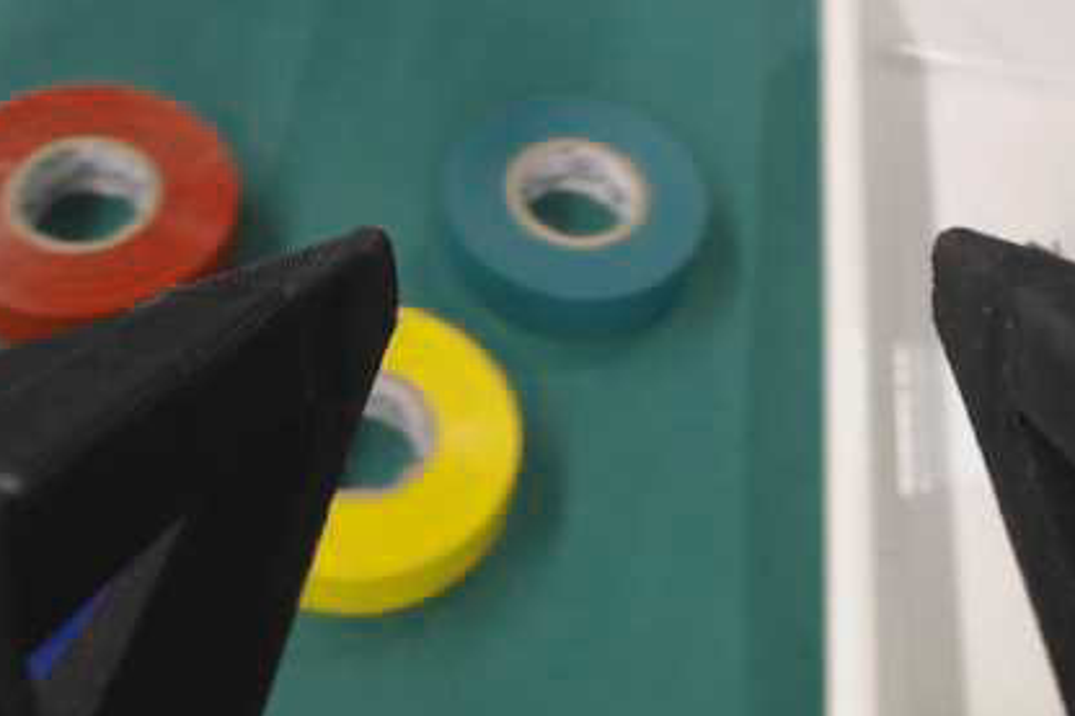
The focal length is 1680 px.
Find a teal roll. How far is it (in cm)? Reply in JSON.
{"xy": [572, 202], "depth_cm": 46.0}
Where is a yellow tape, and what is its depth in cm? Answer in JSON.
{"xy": [399, 544], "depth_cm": 36.8}
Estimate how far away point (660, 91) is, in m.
0.493
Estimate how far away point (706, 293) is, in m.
0.449
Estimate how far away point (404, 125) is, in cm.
46.7
